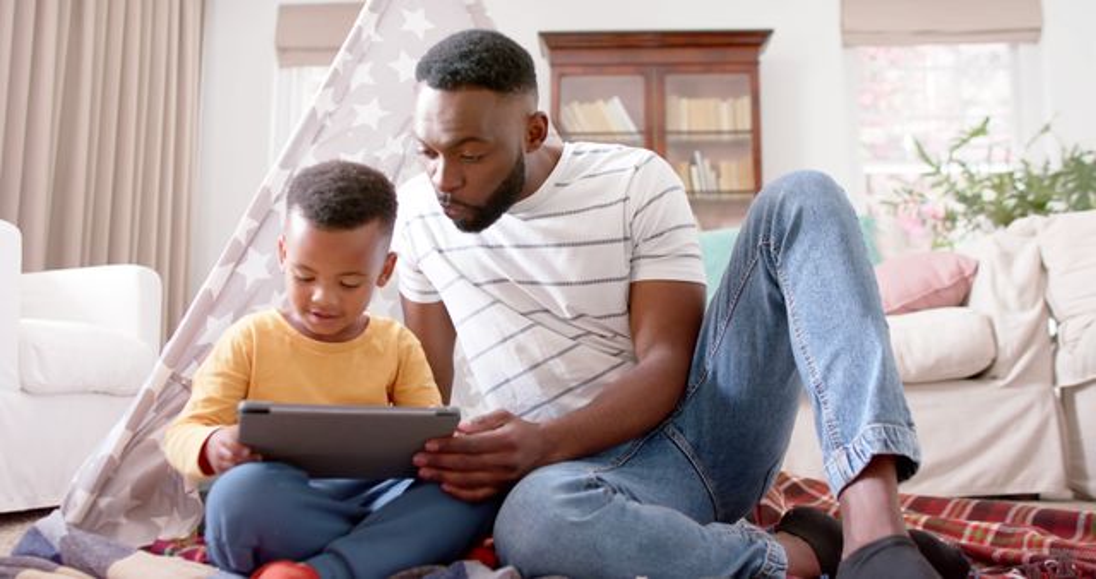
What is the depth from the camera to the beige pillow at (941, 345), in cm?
220.9
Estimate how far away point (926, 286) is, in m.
2.434
